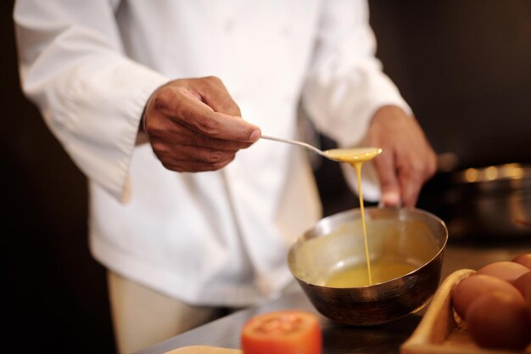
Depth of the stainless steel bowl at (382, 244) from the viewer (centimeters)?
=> The camera is 76.7 centimeters from the stainless steel bowl at (382, 244).
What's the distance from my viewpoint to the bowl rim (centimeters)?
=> It's roughly 77.2 centimeters from the lens.
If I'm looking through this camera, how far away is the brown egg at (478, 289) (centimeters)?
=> Looks like 61.2 centimeters.
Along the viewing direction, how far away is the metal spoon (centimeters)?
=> That's 77.5 centimeters.
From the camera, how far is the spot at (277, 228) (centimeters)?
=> Approximately 94.0 centimeters.
